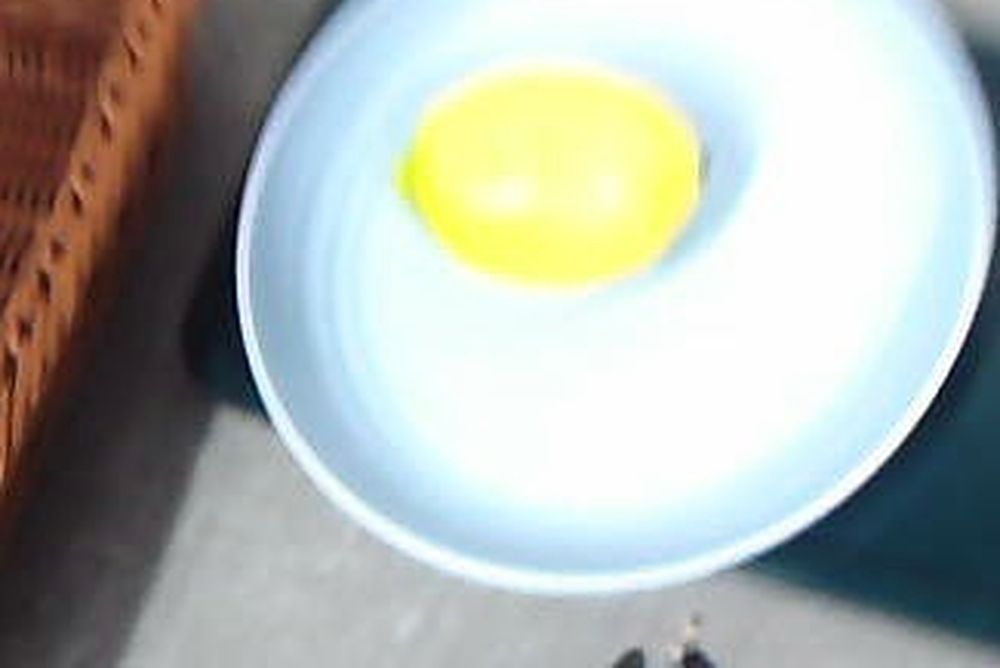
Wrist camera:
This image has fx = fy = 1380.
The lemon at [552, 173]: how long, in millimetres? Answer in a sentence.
The length of the lemon at [552, 173] is about 74 millimetres.
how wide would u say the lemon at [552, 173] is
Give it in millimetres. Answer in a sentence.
The lemon at [552, 173] has a width of 53 millimetres.
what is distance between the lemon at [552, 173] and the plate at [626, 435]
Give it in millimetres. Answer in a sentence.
A straight line from the lemon at [552, 173] to the plate at [626, 435] would be 72 millimetres long.
